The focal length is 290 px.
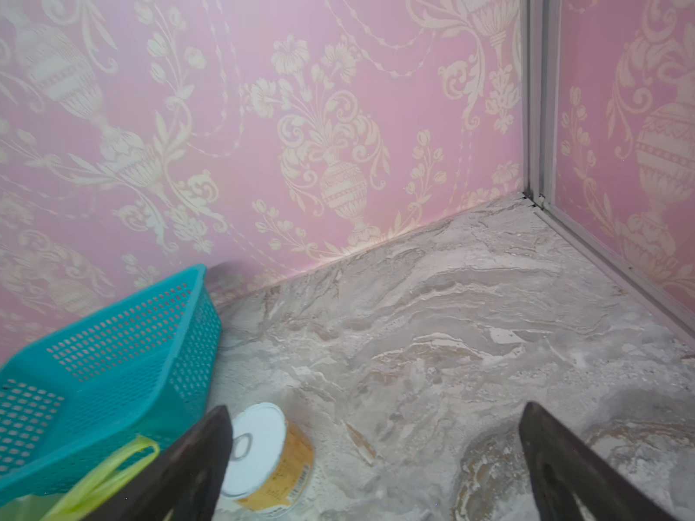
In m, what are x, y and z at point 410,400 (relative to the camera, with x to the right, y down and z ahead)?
(0.069, 0.140, 0.313)

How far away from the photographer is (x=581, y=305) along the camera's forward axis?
0.999 ft

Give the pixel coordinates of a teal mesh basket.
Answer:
[88,361]

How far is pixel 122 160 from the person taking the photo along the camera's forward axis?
469 mm

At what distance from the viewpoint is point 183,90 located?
417mm

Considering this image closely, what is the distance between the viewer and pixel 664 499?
0.619ft

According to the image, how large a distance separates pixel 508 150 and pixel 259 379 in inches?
20.34

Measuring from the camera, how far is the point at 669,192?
279 mm

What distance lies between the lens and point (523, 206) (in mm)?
455

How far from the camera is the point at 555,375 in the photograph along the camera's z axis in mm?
269

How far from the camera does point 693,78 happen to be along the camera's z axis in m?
0.23

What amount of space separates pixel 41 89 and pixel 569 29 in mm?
685

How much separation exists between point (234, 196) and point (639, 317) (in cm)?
55.7

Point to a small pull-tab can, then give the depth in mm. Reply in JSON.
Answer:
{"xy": [264, 450], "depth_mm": 274}

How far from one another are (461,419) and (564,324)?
14.8 cm

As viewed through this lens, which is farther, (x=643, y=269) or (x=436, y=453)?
(x=643, y=269)

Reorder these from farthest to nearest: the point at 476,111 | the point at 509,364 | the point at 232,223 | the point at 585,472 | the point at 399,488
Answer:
1. the point at 232,223
2. the point at 476,111
3. the point at 509,364
4. the point at 399,488
5. the point at 585,472

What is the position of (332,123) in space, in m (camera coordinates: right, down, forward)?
(-0.021, -0.195, 0.444)

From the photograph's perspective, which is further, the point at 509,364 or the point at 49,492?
the point at 49,492
